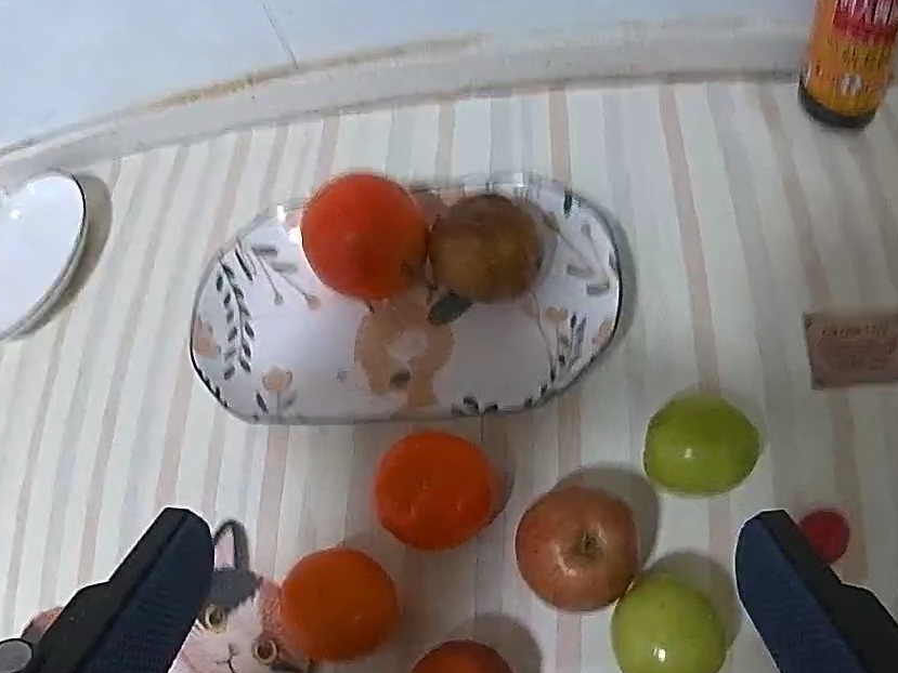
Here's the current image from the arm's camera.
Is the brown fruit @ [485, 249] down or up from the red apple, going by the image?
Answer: up
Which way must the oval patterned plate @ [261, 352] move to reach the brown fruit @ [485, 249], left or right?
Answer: right
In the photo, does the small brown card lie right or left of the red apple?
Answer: right
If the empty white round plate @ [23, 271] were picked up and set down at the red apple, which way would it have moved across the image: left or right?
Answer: right
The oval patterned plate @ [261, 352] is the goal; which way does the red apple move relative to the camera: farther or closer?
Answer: farther
